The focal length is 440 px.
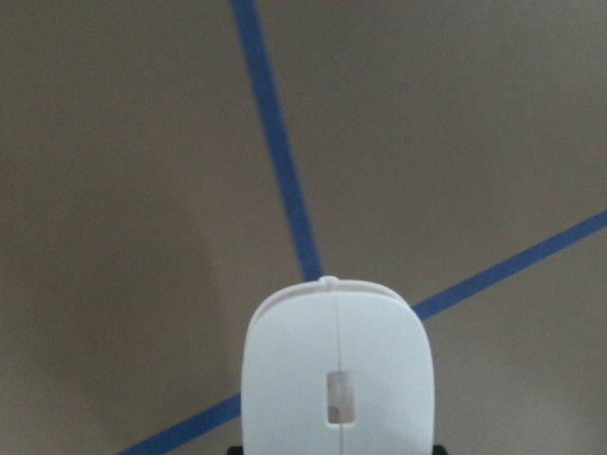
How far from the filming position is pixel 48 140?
17.2 centimetres

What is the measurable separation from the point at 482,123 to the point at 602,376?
0.194 meters

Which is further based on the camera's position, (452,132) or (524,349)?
(524,349)

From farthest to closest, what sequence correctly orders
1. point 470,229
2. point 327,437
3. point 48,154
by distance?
point 470,229 → point 48,154 → point 327,437

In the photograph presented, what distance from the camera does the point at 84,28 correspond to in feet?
0.566

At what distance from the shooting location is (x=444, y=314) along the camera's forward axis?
240 mm

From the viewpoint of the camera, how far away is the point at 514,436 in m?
0.265

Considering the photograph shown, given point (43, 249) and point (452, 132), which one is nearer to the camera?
point (43, 249)

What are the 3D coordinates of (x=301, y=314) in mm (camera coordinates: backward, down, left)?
(-130, 25, 1)

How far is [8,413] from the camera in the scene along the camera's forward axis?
17.6cm

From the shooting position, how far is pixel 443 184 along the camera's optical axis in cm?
23.6

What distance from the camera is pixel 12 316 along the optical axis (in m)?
0.174

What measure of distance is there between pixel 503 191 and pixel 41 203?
0.231 m

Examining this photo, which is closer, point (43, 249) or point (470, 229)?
point (43, 249)

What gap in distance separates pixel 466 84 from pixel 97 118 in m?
0.183

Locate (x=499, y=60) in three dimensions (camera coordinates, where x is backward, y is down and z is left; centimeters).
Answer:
(-24.3, -9.4, -10.8)

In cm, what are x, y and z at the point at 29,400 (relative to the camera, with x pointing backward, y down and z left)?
(-17.8, 7.0, 11.1)

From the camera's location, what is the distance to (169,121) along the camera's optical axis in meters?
0.186

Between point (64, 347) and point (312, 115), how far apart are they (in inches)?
5.80

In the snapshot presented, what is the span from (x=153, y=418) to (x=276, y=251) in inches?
3.62

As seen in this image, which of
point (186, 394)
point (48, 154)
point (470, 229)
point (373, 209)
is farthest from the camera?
point (470, 229)

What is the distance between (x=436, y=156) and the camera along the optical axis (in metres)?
0.233

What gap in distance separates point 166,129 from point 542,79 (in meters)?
0.214
